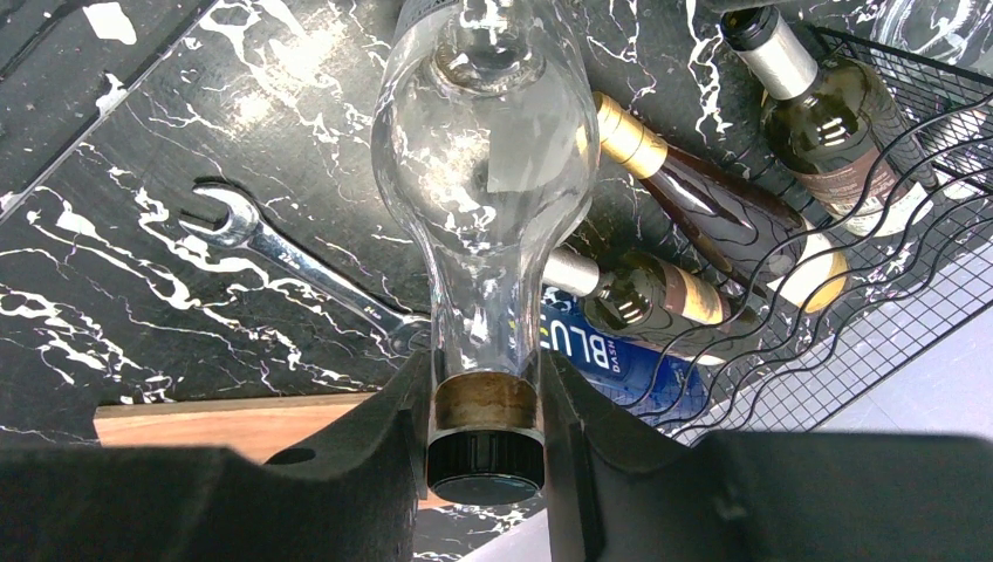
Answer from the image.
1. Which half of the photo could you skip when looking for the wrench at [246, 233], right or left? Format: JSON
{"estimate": "right"}
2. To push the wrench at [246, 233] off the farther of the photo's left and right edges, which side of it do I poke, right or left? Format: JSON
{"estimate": "left"}
